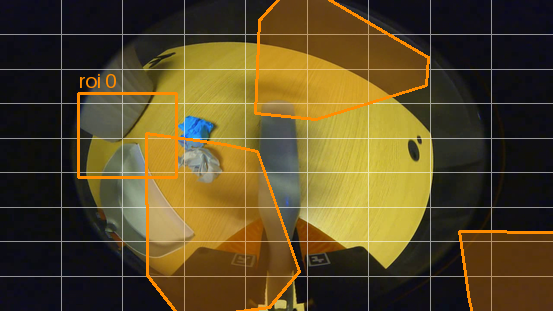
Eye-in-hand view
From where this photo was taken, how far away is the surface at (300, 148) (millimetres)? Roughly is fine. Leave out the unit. 175
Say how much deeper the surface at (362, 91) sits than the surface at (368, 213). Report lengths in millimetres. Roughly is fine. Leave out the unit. 41
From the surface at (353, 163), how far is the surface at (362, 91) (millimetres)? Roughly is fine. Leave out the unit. 175
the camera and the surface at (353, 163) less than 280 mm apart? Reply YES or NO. YES.
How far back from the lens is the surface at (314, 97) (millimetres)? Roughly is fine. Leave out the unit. 193
